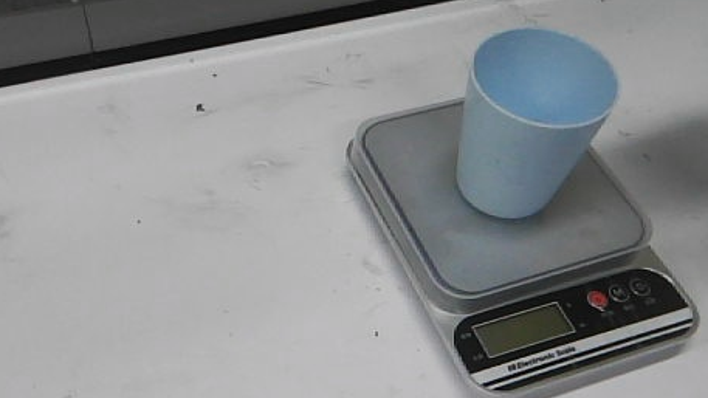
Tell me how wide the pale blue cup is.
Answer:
Something like 0.065 meters.
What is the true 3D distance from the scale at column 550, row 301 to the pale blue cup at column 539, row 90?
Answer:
Around 0.117 meters, point to point.
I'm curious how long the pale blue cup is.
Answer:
Roughly 0.100 meters.
